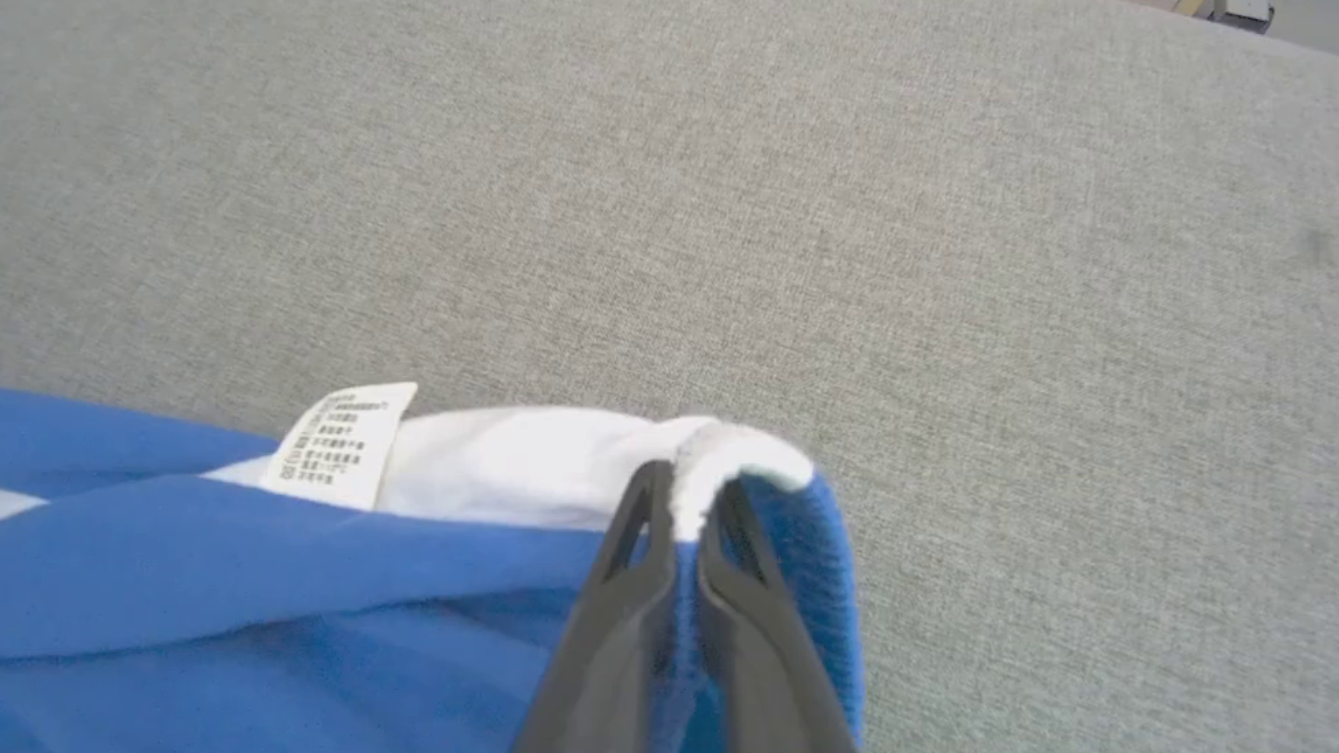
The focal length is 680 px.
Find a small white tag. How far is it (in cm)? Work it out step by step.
Pixel: (343, 444)
Edges: (314, 501), (355, 386)
Size in pixels = √((355 - 314)² + (501 - 386)²) = 122 px
Physical size ≈ 2.5 cm
Depth = focal length · physical size / size in pixels = 680 · 2.5 / 122 = 13.9 cm
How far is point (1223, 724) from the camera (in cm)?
13.5
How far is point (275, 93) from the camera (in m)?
0.22
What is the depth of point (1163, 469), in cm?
15.5
